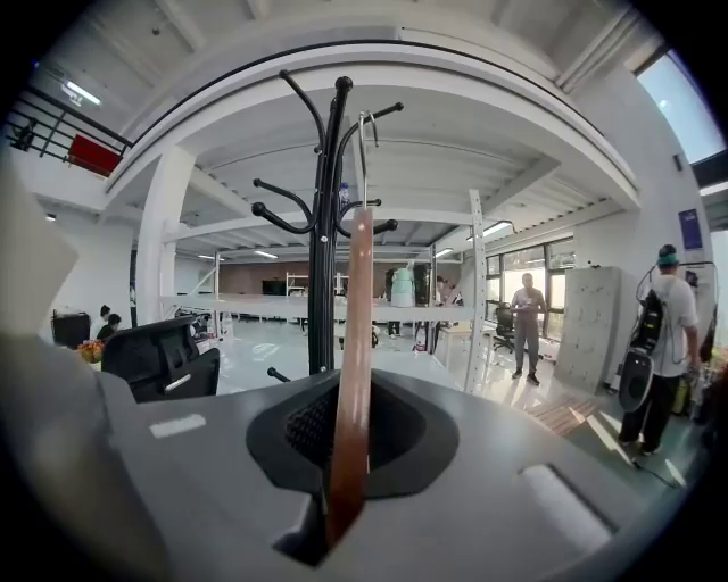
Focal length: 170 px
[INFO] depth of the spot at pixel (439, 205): 8.3 ft
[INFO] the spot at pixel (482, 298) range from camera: 2.2 ft
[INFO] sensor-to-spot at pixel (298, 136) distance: 4.0 ft
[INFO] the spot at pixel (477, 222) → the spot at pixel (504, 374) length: 10.3 ft
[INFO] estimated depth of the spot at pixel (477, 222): 2.2 ft
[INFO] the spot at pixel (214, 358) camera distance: 1.6 ft
